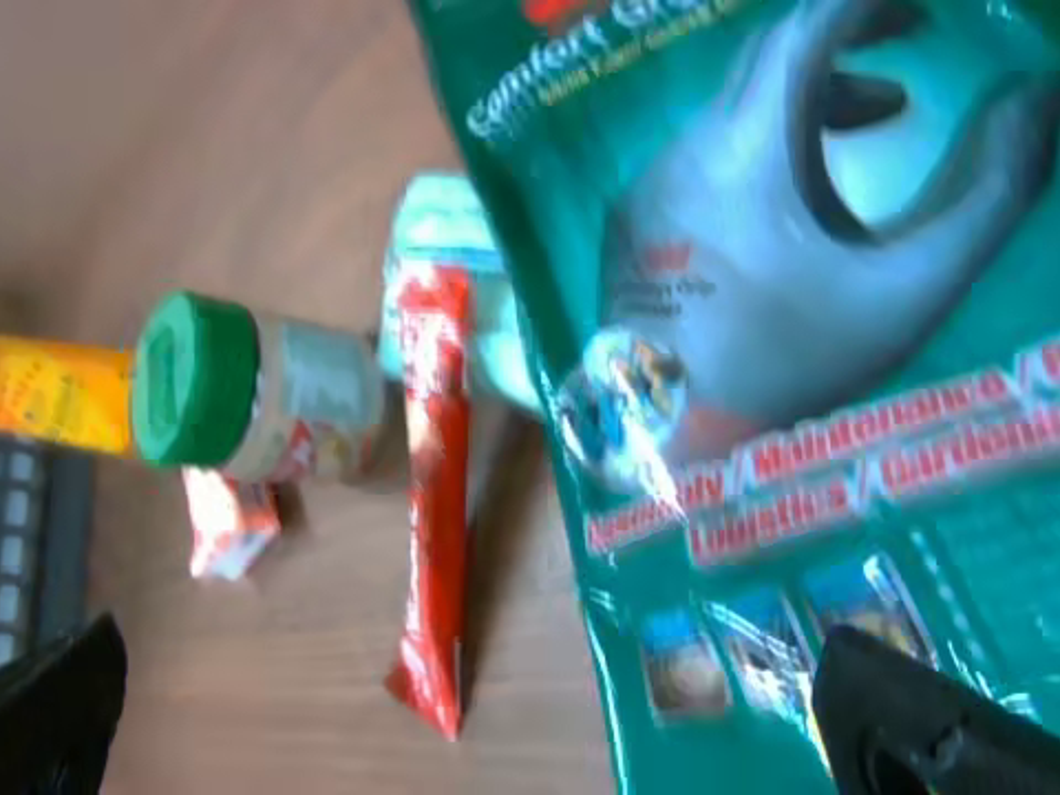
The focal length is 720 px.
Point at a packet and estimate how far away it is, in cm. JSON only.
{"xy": [425, 685], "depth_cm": 24.2}
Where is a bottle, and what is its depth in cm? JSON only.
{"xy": [27, 387], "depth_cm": 35.1}
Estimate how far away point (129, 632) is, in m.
0.49
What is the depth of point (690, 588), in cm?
13.3
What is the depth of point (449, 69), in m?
0.23
